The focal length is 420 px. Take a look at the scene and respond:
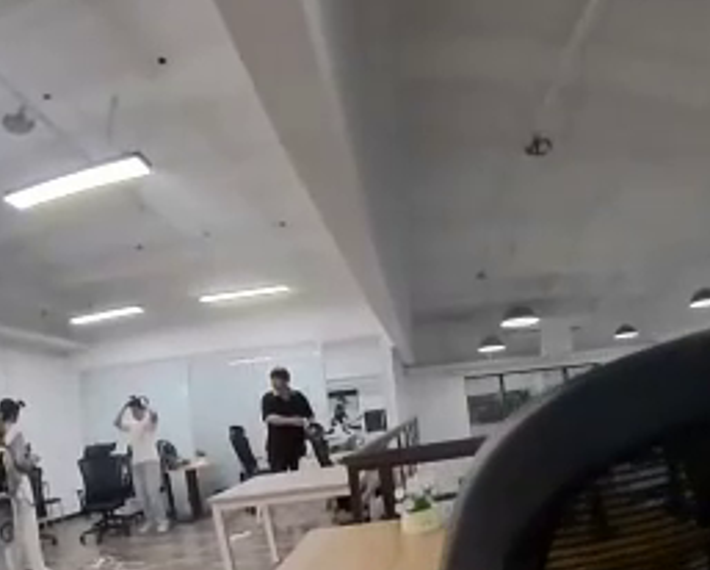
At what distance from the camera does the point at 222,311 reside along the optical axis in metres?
6.371

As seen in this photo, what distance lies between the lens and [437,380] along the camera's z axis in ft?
19.818

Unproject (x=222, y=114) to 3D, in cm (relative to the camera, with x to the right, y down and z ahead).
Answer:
(-110.5, -137.4, 356.4)

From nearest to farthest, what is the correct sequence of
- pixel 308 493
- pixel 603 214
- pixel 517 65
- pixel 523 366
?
pixel 308 493 < pixel 517 65 < pixel 603 214 < pixel 523 366

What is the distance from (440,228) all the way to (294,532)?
3.960m

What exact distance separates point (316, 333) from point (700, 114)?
212.99 inches

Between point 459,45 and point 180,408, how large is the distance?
553.9cm

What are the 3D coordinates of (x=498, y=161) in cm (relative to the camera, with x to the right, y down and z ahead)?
(136.1, -128.6, 408.2)

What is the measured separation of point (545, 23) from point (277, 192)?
313.1cm

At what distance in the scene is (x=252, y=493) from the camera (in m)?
2.530

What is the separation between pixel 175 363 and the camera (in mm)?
6113

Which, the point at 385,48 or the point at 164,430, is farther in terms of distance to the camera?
the point at 164,430

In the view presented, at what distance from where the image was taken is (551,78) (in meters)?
2.980

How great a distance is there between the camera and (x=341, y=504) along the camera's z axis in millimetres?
3683

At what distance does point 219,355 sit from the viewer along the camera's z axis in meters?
6.177

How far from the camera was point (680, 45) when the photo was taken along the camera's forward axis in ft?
7.751

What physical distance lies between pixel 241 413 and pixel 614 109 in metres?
5.791

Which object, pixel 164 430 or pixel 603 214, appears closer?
pixel 603 214

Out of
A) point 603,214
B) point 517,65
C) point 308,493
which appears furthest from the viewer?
point 603,214

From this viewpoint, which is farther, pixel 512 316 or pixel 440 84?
pixel 512 316

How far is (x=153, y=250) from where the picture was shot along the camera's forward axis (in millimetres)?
5850

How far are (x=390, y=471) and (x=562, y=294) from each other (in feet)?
16.782

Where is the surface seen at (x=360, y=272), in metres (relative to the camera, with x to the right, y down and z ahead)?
(0.038, -0.093, 3.204)
